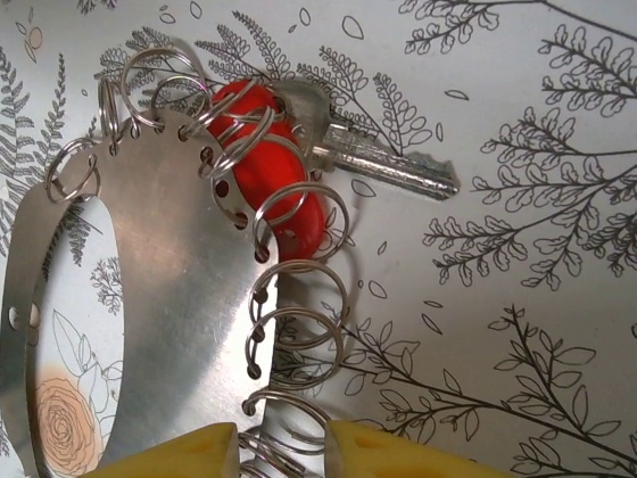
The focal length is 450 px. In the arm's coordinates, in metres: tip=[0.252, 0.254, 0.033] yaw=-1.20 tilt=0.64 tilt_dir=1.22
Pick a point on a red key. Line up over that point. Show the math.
Red key: at (269, 170)
Where the gripper would land: (319, 413)
Gap right in the picture ≈ -0.007 m
Gap up in the picture ≈ 0.059 m
Picture right, in the arm's axes = (cos(yaw), sin(yaw)) = (cos(-1.20), sin(-1.20)) = (0.362, -0.932)
Picture up, in the arm's axes = (-sin(yaw), cos(yaw)) = (0.932, 0.362)
Move = gap right × picture right + gap up × picture up = -0.007 × (0.362, -0.932) + 0.059 × (0.932, 0.362) = (0.052, 0.028) m
New position = tip + move = (0.252, 0.254) + (0.052, 0.028) = (0.304, 0.282) m
Length of the move = √(0.052² + 0.028²) = 0.059 m
Lined up before moving (within 0.02 m)? 0.059 ≥ 0.02, so no
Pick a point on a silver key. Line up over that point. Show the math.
Silver key: at (327, 141)
Where the gripper would land: (319, 413)
Gap right in the picture ≈ 0.004 m
Gap up in the picture ≈ 0.066 m
Picture right, in the arm's axes = (cos(yaw), sin(yaw)) = (cos(-1.20), sin(-1.20)) = (0.362, -0.932)
Picture up, in the arm's axes = (-sin(yaw), cos(yaw)) = (0.932, 0.362)
Move = gap right × picture right + gap up × picture up = 0.004 × (0.362, -0.932) + 0.066 × (0.932, 0.362) = (0.063, 0.020) m
New position = tip + move = (0.252, 0.254) + (0.063, 0.020) = (0.315, 0.274) m
Length of the move = √(0.063² + 0.020²) = 0.066 m
Lined up before moving (within 0.02 m)? 0.066 ≥ 0.02, so no
